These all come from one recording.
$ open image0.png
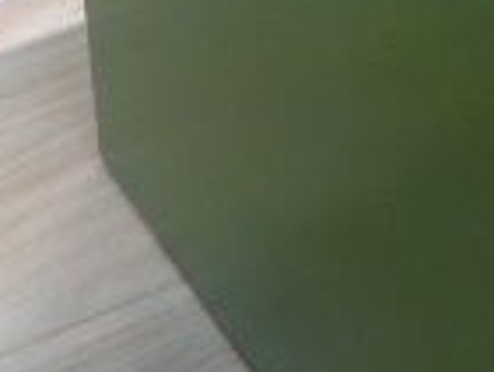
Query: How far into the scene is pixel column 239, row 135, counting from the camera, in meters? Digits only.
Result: 0.139
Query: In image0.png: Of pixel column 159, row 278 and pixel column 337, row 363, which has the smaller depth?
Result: pixel column 337, row 363
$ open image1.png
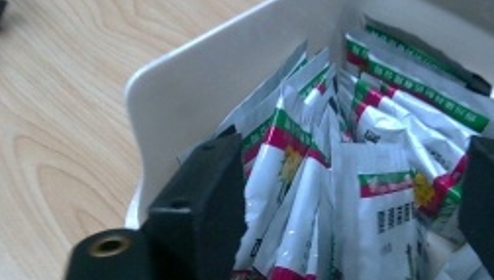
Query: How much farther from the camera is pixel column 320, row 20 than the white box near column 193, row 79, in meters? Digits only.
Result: 0.028
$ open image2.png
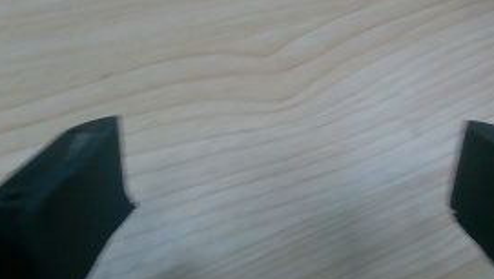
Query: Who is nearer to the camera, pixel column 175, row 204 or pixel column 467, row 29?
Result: pixel column 175, row 204
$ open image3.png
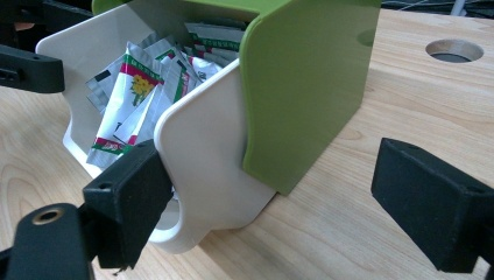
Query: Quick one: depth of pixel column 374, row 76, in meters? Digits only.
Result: 0.262
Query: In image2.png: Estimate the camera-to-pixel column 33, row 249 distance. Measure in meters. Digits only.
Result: 0.061
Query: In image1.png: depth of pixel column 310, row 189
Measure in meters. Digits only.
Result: 0.157
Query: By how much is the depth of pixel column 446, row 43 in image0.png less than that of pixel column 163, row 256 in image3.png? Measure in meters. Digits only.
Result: 0.082
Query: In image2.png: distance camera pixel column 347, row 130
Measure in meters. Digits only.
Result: 0.145
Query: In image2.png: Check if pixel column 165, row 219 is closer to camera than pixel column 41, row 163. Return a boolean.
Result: False
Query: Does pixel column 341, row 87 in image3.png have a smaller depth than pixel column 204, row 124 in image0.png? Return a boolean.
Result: False
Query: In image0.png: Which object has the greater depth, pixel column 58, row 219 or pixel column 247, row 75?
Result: pixel column 58, row 219
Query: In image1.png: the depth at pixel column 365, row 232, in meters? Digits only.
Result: 0.125
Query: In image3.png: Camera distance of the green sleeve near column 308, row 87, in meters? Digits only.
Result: 0.140
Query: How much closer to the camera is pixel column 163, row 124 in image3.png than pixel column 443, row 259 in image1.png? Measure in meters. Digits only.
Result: 0.094
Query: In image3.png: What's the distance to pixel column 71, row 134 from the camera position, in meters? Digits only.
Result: 0.180
